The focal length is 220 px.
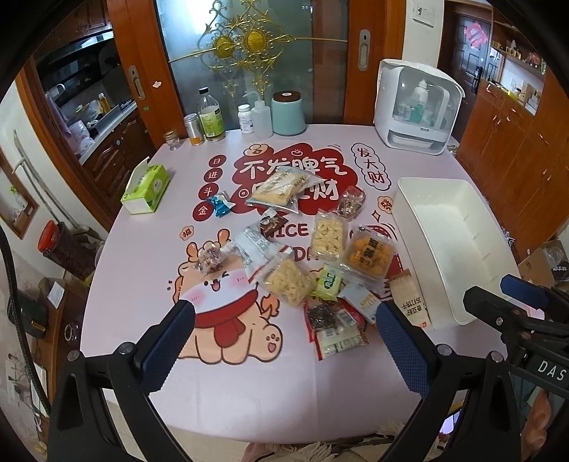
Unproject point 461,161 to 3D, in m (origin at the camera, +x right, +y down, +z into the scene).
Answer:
(1.856, -0.826, 1.590)

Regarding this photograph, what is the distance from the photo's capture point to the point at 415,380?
61 mm

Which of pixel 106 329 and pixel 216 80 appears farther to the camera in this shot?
pixel 216 80

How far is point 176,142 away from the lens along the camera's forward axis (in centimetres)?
66.8

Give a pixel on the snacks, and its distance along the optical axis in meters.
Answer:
[290,281], 0.342 meters

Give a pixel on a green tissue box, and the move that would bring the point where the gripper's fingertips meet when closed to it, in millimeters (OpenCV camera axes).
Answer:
(145, 190), offset (-342, -162, 330)

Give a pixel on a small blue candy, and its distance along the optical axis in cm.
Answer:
(221,205), 47.0 cm

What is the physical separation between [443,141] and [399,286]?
0.542 m

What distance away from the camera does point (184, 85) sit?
0.565 meters

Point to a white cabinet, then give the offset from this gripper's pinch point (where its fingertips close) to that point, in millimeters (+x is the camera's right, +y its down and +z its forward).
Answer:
[416,106], offset (402, -439, 345)

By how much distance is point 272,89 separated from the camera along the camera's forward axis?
62.1 cm

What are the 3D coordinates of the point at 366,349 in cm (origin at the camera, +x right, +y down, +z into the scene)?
(13.5, 17.5, 30.4)

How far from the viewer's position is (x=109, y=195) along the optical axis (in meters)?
1.127

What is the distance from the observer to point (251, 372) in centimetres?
29.6

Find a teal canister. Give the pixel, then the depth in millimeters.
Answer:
(288, 112), 579 millimeters

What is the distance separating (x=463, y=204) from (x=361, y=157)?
0.322 metres

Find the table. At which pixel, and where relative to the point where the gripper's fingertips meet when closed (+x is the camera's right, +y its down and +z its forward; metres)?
(249, 401), offset (-0.052, 0.214, 0.138)

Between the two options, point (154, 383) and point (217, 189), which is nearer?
point (154, 383)

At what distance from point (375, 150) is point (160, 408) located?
2.730 feet

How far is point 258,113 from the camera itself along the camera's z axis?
0.582m

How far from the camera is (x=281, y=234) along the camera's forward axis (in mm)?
439

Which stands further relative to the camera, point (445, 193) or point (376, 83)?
point (376, 83)

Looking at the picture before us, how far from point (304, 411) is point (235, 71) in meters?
0.890
